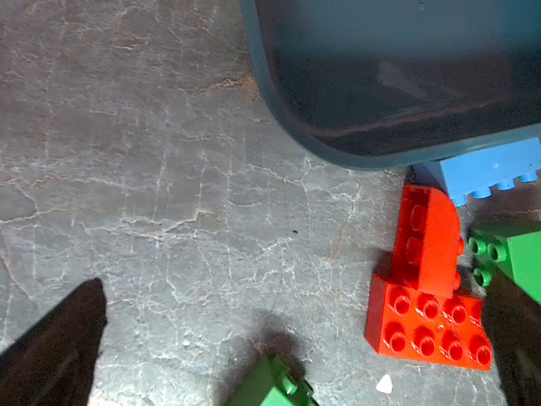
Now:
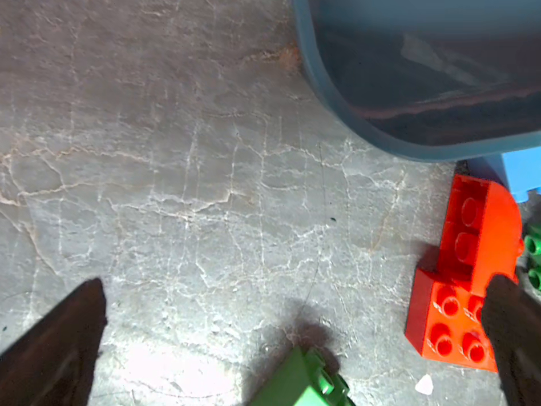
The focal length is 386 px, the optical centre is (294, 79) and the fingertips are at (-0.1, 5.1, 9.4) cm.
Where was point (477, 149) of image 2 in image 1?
[416, 156]
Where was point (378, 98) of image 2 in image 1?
[334, 118]
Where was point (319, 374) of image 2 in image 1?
[283, 376]
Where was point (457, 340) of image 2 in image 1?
[409, 336]
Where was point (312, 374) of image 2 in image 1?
[277, 376]
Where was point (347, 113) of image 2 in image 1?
[297, 130]
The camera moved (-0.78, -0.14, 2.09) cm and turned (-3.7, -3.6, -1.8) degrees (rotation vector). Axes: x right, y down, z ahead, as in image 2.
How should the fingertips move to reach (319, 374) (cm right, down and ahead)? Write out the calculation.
In image 1: (283, 376)
Lens distortion: small
Without the rotation = (283, 376) rotated by (3.7, 3.6, 1.8) degrees = (299, 338)
Parallax in y = 338 - 374 = -36 px
Pixels from centre = 338 - 79 = 259 px
Depth = (focal length * move down - pixels from centre * move ahead) / parallax = (386 * (-0.14) - 259 * 2.09) / (-36) = (-54.04 - 541.31) / (-36) = -595.35 / (-36) = 16.5 cm
Right of the camera ~ 1.1 cm
Down from the camera ~ 11.8 cm
From the fingertips = (right, down, depth) - fingertips = (1.1, 11.8, 16.5) - (-0.1, 5.1, 9.4) = (1.2, 6.7, 7.1) cm
Between the fingers? no
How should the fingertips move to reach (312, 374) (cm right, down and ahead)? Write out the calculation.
In image 1: (277, 376)
Lens distortion: small
Without the rotation = (277, 376) rotated by (3.7, 3.6, 1.8) degrees = (293, 337)
Parallax in y = 337 - 374 = -37 px
Pixels from centre = 337 - 79 = 258 px
Depth = (focal length * move down - pixels from centre * move ahead) / parallax = (386 * (-0.14) - 258 * 2.09) / (-37) = (-54.04 - 539.22) / (-37) = -593.26 / (-37) = 16.0 cm
Right of the camera ~ 0.7 cm
Down from the camera ~ 11.5 cm
From the fingertips = (right, down, depth) - fingertips = (0.7, 11.5, 16.0) - (-0.1, 5.1, 9.4) = (0.8, 6.4, 6.6) cm
Between the fingers? no
